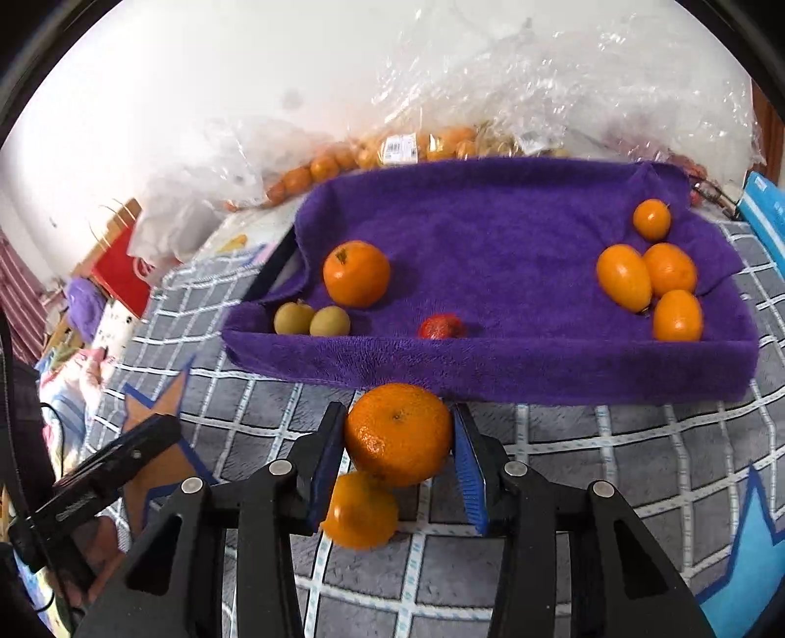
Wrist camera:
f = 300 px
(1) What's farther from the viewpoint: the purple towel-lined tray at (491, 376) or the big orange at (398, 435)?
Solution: The purple towel-lined tray
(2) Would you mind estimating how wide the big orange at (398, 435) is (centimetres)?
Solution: 4.0 centimetres
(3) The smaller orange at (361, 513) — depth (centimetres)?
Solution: 10.0 centimetres
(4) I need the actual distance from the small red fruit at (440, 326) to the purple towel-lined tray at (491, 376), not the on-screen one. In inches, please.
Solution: 1.4 inches
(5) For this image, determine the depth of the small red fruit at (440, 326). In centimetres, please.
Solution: 14.7 centimetres
